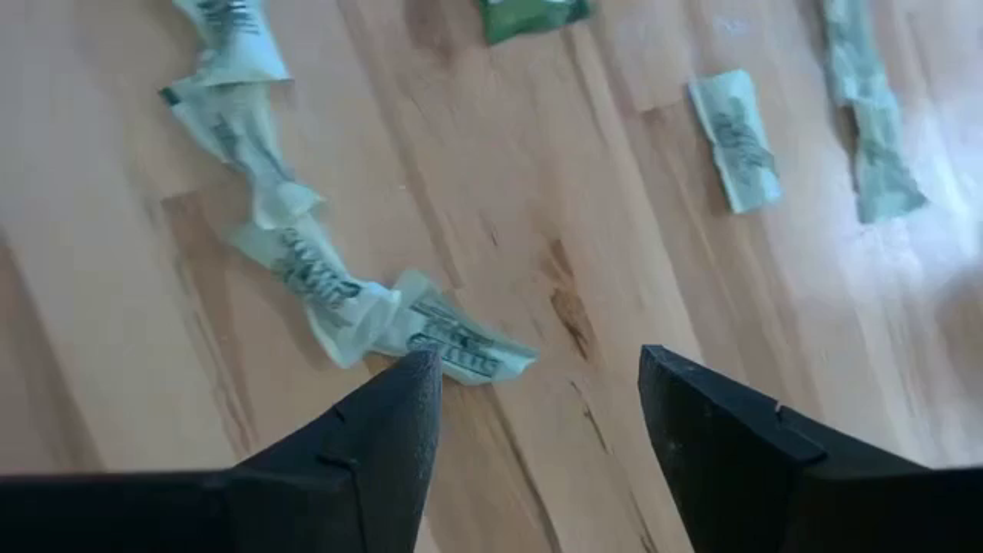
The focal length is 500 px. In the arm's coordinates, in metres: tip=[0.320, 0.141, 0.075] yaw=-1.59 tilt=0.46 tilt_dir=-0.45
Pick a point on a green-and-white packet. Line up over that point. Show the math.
Green-and-white packet: at (483, 355)
Going straight down, the gripper lands at: (484, 339)
Offset right in the picture ≈ -0.001 m
Offset up in the picture ≈ -0.005 m
Picture right, in the arm's axes = (cos(yaw), sin(yaw)) = (cos(-1.59), sin(-1.59)) = (-0.019, -1.000)
Picture up, in the arm's axes = (-sin(yaw), cos(yaw)) = (1.000, -0.019)
Move = offset right × picture right + offset up × picture up = -0.001 × (-0.019, -1.000) + (-0.005) × (1.000, -0.019) = (-0.005, 0.001) m
Goal = tip + move = (0.320, 0.141) + (-0.005, 0.001) = (0.315, 0.142) m
Distance to move = √((-0.005)² + 0.001²) = 0.005 m
Lined up already (within 0.02 m)? 0.005 < 0.02, so yes
